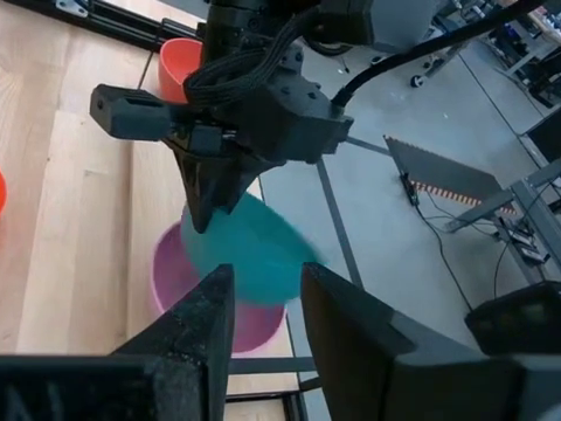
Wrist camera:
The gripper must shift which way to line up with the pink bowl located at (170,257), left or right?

Left for the pink bowl located at (170,257).

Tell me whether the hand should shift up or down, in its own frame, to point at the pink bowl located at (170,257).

Go down.

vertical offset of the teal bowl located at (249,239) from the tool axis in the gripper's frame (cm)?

Shift 6.7 centimetres down.

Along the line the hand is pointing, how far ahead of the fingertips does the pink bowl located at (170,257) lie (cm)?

24.5 centimetres from the fingertips.

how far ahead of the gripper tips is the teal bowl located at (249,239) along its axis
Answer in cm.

17.4 centimetres more.

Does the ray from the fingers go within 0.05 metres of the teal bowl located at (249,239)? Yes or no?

no

